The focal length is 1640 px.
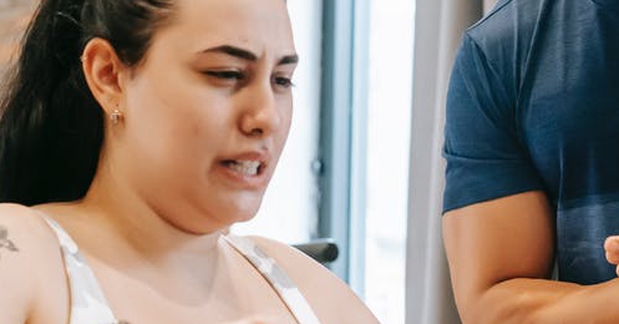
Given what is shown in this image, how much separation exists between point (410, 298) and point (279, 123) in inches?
77.2

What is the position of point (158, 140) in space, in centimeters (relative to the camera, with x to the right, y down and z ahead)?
(-14, -2, 159)

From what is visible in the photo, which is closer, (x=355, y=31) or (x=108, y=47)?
(x=108, y=47)

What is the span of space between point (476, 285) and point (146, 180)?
1.29 ft

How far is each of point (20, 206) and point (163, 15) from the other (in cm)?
23

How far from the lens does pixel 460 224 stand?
5.92 feet

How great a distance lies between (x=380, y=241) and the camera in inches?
155

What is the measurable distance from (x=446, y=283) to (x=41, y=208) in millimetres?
1828

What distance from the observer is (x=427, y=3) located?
3584 mm

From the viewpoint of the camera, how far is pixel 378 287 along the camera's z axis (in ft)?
12.8

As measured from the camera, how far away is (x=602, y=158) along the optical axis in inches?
67.3

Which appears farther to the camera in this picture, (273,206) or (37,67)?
(273,206)

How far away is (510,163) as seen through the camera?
1.77 m

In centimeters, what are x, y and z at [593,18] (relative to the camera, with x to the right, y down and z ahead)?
(31, -15, 174)

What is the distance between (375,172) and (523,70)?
7.14ft

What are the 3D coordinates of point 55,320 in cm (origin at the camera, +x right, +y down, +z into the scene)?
(-22, 14, 149)

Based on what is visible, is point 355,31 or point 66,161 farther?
point 355,31

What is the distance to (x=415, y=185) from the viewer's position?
3.50 metres

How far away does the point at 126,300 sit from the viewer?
1.58m

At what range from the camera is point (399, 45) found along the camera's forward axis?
3932 millimetres

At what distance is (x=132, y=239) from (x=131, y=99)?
0.46 feet
